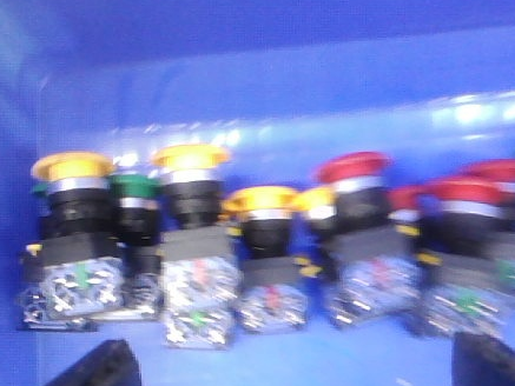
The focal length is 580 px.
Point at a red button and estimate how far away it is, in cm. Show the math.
Position in the image: (358, 164)
Edges: (317, 173), (388, 158)
Apparent size = √((388 - 317)² + (173 - 158)²) = 73 px
Real size ≈ 3.5 cm
Depth = focal length · real size / apparent size = 580 · 3.5 / 73 = 27.8 cm
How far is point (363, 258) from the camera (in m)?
0.271
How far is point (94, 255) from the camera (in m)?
0.272
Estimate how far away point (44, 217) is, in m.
0.294
